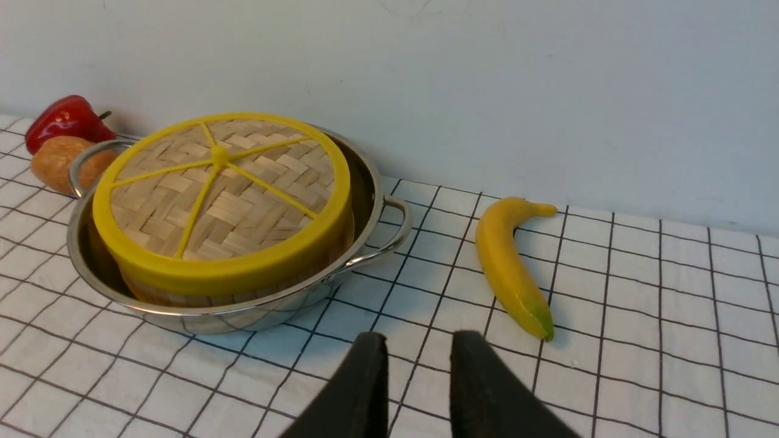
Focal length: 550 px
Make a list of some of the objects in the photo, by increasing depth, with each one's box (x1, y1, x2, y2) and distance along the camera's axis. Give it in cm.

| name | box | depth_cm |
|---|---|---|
| yellow woven bamboo basket | [93, 113, 354, 307] | 45.6 |
| metal bowl with handles | [67, 127, 413, 334] | 46.9 |
| yellow banana | [475, 197, 557, 341] | 48.4 |
| brown potato | [30, 136, 116, 195] | 59.6 |
| red bell pepper | [25, 95, 117, 155] | 64.1 |

